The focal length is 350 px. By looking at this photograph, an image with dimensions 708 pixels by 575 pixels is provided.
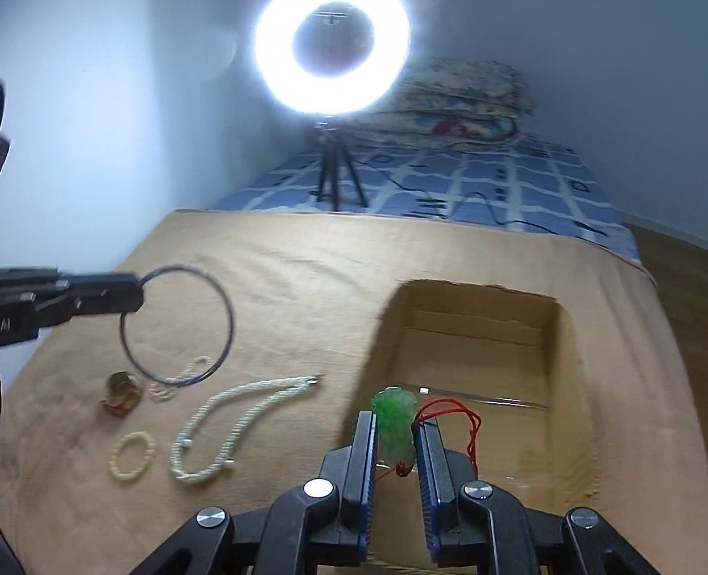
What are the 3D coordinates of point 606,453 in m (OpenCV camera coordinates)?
(0.210, 0.135, 0.213)

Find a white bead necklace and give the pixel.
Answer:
(235, 418)

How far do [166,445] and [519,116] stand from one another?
1.111 m

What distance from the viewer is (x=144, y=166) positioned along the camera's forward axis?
2.150 feet

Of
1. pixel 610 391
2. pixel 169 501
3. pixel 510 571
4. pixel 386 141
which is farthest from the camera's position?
pixel 386 141

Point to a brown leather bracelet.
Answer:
(121, 393)

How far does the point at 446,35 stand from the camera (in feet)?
3.598

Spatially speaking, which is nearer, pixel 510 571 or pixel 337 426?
pixel 510 571

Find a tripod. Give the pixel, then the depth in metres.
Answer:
(328,154), 0.610 metres

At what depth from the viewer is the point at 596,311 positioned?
0.354 metres

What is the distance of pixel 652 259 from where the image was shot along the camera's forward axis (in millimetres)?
974

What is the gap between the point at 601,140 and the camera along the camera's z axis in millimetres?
1140

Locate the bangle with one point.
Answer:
(178, 327)

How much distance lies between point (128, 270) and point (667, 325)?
0.861 m

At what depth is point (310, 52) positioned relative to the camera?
1.711 ft

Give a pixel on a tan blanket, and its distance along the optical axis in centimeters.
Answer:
[286, 276], 46.9 centimeters

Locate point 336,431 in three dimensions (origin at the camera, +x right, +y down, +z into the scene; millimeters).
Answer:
(-16, 117, 272)

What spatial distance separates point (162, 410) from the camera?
11.99 inches

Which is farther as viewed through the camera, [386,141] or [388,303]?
[386,141]

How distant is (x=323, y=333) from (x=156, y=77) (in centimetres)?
74.3

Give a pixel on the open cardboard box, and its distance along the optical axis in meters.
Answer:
(559, 379), 0.250 meters

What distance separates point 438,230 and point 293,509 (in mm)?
505

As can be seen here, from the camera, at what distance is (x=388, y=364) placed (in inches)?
11.97
